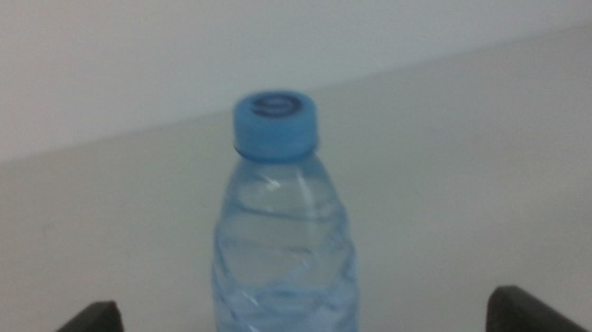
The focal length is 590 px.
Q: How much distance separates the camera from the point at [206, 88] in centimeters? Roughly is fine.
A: 59
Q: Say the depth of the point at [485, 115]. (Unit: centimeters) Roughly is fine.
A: 57
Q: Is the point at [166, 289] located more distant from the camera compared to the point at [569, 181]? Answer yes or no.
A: No
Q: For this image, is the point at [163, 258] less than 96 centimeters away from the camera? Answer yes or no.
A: Yes
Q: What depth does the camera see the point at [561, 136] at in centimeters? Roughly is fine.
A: 53
